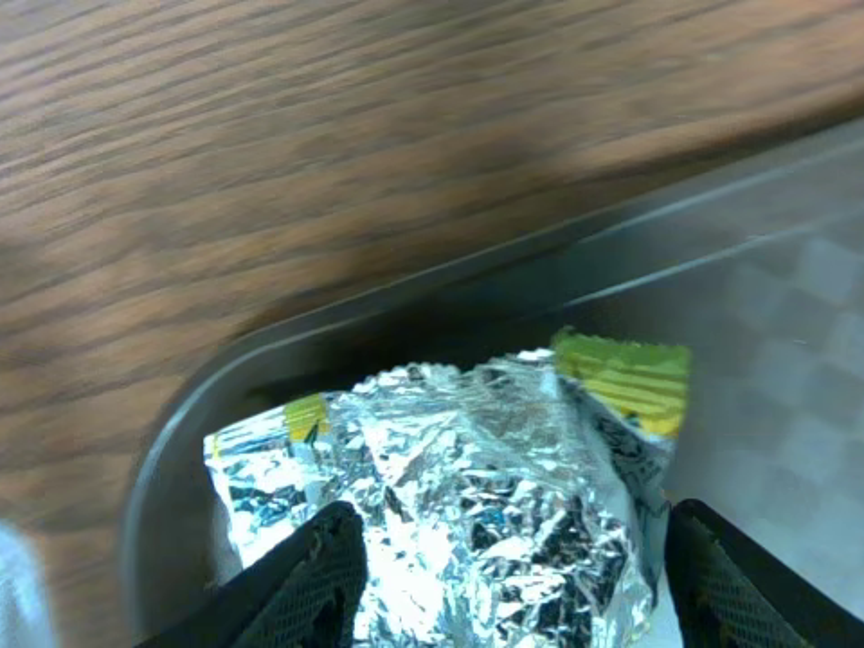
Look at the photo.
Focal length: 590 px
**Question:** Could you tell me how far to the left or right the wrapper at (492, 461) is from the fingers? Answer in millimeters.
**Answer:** Should be 2mm to the left.

